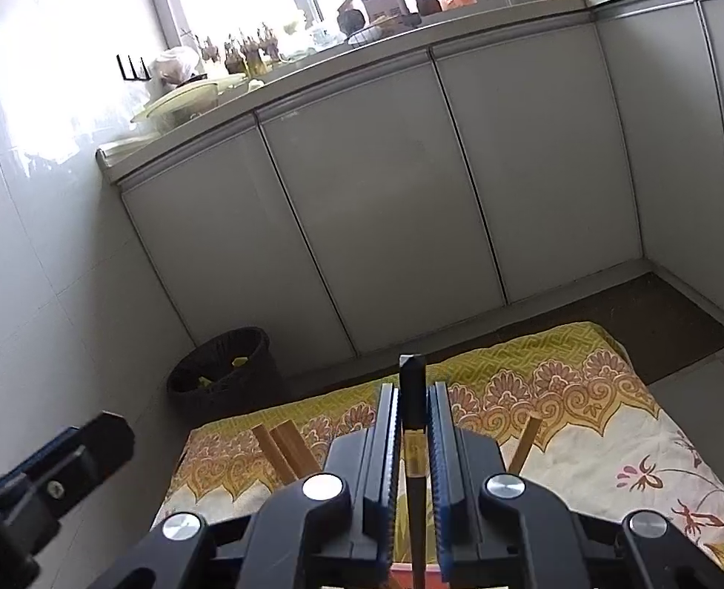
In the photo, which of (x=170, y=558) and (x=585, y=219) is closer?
(x=170, y=558)

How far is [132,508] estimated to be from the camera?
28.14 inches

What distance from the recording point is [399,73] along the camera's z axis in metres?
0.902

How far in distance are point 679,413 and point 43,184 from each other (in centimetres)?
133.2

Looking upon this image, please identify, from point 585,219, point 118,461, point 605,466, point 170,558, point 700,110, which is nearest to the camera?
point 170,558

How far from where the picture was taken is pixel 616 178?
3.210 feet

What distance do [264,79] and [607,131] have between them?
1.078 metres

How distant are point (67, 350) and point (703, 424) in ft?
3.868

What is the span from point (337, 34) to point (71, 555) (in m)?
1.615

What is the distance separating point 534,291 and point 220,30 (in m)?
1.425

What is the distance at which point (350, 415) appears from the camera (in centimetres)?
56.9

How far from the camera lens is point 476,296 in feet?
3.665

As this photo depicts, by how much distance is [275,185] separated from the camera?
3.301 feet

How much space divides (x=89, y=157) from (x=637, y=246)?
4.644 feet

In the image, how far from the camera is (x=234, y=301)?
1.125 metres

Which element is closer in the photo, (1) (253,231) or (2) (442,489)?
(2) (442,489)

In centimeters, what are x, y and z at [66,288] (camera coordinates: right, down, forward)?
(-58.2, -0.9, 75.9)

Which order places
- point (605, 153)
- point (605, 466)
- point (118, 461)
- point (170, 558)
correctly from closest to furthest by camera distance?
1. point (170, 558)
2. point (118, 461)
3. point (605, 466)
4. point (605, 153)

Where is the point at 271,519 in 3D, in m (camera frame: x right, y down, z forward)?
(-0.017, 0.039, 0.072)

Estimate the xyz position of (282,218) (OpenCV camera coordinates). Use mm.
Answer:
(-185, -174, 1036)

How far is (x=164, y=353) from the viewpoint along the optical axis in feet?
3.375

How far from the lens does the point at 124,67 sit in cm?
114.2

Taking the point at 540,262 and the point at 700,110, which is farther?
the point at 540,262
